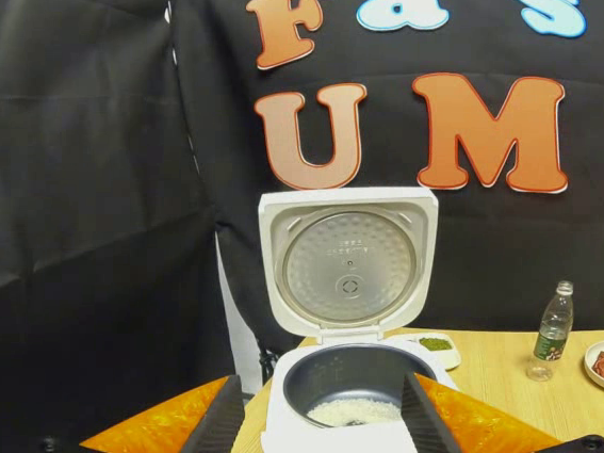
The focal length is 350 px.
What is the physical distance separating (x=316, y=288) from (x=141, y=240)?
21.01 inches

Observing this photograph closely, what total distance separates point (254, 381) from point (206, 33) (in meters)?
1.565

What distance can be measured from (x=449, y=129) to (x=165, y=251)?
0.814 m

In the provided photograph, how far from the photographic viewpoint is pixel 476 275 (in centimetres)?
76.7

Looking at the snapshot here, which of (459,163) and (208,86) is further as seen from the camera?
(208,86)

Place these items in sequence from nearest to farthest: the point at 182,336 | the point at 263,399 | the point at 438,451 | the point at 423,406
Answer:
1. the point at 438,451
2. the point at 423,406
3. the point at 263,399
4. the point at 182,336

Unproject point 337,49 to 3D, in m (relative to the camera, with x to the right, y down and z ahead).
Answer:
(0.088, -0.544, 0.804)

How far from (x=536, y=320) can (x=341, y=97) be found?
2.766 feet

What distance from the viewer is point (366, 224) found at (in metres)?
0.457

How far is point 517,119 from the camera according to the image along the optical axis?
62.8 centimetres

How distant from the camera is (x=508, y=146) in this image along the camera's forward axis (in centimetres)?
65.6

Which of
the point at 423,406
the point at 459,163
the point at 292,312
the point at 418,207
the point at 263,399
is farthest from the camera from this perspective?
the point at 459,163

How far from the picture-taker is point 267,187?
104.7cm

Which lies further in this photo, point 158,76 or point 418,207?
point 158,76

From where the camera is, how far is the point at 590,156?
55.9cm

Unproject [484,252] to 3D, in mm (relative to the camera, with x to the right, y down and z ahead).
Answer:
(445, 66, 747)

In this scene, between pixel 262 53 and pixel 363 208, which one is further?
pixel 262 53

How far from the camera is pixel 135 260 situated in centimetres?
78.3

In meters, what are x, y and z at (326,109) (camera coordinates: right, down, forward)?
(0.063, -0.358, 0.865)

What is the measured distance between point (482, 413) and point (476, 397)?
0.555m

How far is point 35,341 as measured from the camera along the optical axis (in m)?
0.493

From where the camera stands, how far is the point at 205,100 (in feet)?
3.370

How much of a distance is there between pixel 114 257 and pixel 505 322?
3.303 feet
